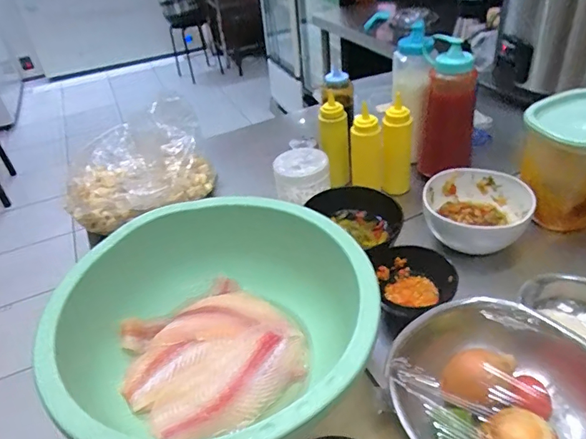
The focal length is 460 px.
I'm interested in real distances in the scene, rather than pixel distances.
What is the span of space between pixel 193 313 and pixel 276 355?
0.390 feet

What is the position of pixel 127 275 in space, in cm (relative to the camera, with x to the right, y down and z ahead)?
(-22.0, 7.4, 61.5)

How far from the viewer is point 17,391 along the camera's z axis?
5.276 ft

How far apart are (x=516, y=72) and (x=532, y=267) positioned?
1.689 feet

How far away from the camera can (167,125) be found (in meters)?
0.668

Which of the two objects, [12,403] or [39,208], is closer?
[12,403]

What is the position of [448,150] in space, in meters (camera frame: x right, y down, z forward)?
(0.264, -0.117, 0.786)

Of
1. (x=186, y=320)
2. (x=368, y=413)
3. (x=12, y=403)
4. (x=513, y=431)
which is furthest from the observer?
(x=12, y=403)

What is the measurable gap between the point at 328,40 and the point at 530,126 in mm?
1296

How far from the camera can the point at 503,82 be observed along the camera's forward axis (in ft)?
3.327

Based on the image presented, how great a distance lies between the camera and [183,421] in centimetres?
48.9

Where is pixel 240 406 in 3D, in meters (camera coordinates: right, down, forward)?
(-0.056, 0.199, 0.494)

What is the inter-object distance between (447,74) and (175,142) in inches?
17.28

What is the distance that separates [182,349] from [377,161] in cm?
43.5

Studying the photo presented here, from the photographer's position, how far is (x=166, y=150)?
0.727m

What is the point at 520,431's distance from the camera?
1.399 ft

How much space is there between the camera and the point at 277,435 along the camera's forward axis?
0.366 metres

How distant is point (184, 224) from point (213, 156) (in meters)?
0.350

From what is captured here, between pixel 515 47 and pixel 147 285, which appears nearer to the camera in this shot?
pixel 147 285

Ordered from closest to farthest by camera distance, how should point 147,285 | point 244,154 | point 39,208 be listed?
point 147,285 → point 244,154 → point 39,208

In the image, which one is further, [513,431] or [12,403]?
[12,403]

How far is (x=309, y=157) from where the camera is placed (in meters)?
0.745

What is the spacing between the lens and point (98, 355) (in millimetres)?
650
